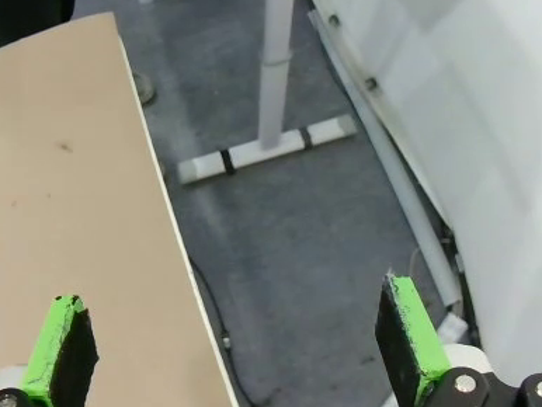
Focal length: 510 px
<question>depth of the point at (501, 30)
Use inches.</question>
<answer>34.6 in</answer>
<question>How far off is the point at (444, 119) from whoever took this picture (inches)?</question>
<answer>47.2 in</answer>
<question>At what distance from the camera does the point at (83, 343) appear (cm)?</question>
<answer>12.3 cm</answer>
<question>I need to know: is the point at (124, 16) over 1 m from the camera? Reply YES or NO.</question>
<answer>YES</answer>
